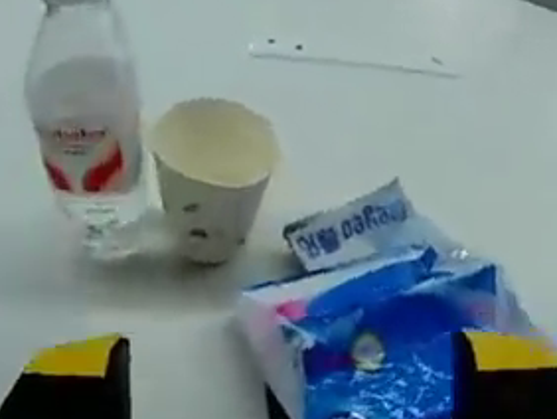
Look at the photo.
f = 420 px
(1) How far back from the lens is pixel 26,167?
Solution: Approx. 28.2 cm
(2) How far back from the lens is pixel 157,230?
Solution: Approx. 26.8 cm
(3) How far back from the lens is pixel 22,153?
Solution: Approx. 29.1 cm
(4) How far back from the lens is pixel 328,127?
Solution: Approx. 37.3 cm
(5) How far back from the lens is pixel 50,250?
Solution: Approx. 24.1 cm
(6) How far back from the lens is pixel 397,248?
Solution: Approx. 26.3 cm
